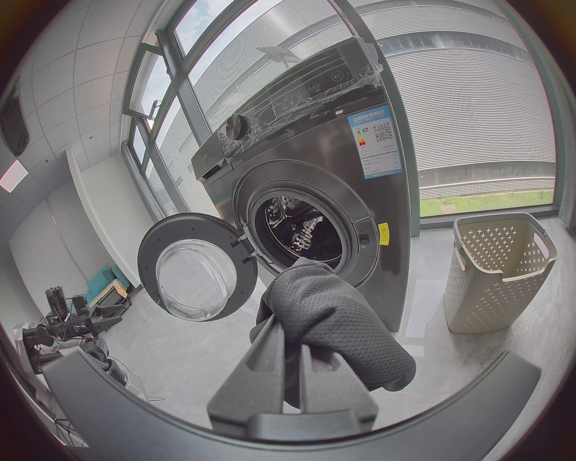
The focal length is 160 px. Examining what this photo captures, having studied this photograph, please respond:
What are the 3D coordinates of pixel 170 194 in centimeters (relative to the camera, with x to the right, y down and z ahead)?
(-201.7, -61.5, 224.4)

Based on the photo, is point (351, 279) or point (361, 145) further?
point (351, 279)

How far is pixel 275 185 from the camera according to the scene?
37.6 cm

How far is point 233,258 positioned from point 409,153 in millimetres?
956

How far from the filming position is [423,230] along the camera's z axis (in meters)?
0.842

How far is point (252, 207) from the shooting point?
45.5cm

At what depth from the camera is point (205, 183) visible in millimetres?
501

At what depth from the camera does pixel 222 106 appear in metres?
1.085

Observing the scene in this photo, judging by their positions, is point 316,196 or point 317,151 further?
point 316,196

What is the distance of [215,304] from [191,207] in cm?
234.9

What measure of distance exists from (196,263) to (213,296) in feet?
0.451

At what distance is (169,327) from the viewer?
3.144 feet

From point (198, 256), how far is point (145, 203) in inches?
155.66

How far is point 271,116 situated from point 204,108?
1.553 m

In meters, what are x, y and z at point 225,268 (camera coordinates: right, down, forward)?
(-0.217, 0.133, 0.508)

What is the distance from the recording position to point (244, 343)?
690 mm

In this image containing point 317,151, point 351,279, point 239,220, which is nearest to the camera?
point 317,151

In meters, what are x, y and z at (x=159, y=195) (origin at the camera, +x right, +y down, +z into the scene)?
(-2.898, -0.765, 2.834)

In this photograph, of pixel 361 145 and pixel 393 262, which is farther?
pixel 393 262

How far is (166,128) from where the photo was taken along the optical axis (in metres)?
1.562

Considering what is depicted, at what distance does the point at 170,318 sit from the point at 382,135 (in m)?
1.750

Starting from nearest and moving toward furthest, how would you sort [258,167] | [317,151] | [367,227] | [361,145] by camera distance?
[361,145]
[317,151]
[367,227]
[258,167]

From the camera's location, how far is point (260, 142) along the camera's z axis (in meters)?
0.307
